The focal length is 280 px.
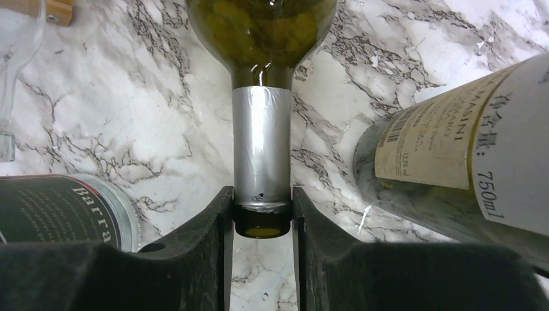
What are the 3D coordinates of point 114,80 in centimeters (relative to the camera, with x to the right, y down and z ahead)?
(-12.3, -5.8, 21.2)

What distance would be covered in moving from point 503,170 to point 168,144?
0.20 meters

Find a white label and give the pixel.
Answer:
(453,162)

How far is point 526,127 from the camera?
0.231 ft

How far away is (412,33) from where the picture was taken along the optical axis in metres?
0.22

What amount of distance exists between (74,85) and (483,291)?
0.26 m

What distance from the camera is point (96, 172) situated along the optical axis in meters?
0.21

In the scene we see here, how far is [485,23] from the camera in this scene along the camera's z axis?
0.22 meters

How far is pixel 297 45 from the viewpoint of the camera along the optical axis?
5.01 inches

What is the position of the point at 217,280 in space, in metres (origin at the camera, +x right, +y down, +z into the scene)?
(-0.021, 0.044, 0.099)

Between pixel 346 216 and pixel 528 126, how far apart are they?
0.504ft

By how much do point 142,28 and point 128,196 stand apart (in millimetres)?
129

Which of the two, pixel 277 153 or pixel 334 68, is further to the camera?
pixel 334 68

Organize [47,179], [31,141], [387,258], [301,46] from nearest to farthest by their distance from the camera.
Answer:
[387,258] < [301,46] < [47,179] < [31,141]

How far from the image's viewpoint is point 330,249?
0.225 ft

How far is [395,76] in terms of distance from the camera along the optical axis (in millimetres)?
218

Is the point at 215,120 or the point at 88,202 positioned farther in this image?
the point at 215,120

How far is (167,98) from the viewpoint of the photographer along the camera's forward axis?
213mm
